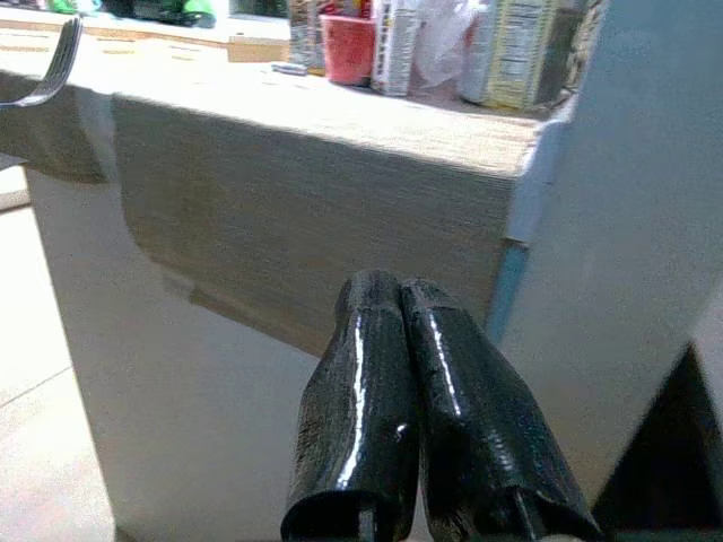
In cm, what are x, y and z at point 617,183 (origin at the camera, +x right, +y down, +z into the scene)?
(13.5, -4.4, 23.8)

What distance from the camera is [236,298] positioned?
1.367 feet

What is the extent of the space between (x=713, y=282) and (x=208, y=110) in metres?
0.35

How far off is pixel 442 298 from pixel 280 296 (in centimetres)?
31.5

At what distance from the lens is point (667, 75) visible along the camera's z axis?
21.2 centimetres

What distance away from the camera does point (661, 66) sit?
0.693 feet

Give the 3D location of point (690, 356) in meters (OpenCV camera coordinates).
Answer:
(0.192, 0.052, 0.263)

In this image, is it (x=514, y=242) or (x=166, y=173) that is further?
(x=166, y=173)

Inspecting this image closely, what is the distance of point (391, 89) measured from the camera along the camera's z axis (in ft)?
1.93

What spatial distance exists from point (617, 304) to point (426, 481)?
24.2 centimetres

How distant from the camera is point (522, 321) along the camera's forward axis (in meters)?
0.29

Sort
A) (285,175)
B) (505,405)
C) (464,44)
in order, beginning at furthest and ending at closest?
1. (464,44)
2. (285,175)
3. (505,405)

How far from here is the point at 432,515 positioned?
6.4cm

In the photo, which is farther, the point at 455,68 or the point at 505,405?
the point at 455,68

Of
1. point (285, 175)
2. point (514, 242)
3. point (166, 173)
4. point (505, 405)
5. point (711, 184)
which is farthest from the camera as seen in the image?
point (166, 173)

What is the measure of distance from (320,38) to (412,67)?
21.3cm

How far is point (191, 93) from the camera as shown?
0.41 m

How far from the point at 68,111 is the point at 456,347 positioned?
1.533ft

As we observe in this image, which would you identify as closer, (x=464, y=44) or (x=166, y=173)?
(x=166, y=173)

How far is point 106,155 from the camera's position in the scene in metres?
0.42

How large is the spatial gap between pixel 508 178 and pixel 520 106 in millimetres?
361

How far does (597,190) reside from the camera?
244 mm

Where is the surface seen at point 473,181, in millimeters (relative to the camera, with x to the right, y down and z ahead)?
(68, -51, 272)
